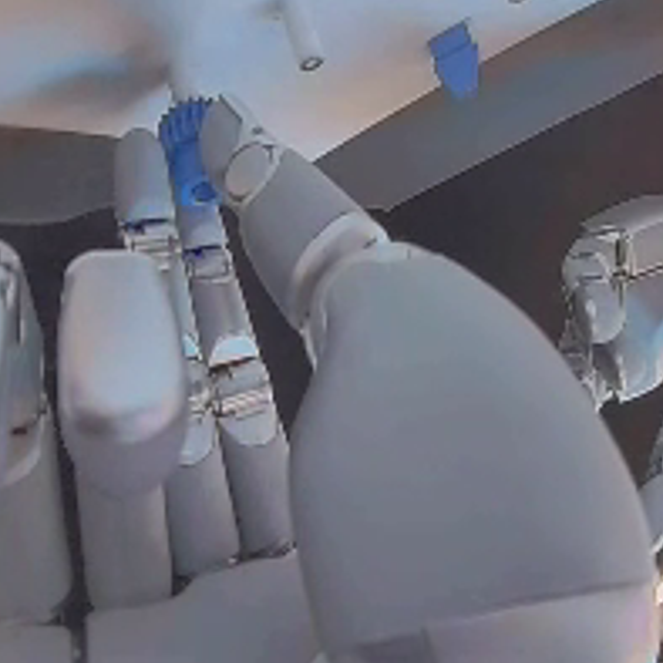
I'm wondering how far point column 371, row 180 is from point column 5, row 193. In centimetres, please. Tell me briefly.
Measured point to point, point column 5, row 193 and point column 371, row 180 are 34.0cm apart.

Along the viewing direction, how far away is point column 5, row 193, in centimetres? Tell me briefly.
The z-distance from the camera to point column 5, row 193 is 14.8cm.

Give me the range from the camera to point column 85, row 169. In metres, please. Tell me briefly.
The camera sees point column 85, row 169 at a depth of 0.166m.

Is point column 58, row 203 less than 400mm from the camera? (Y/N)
Y

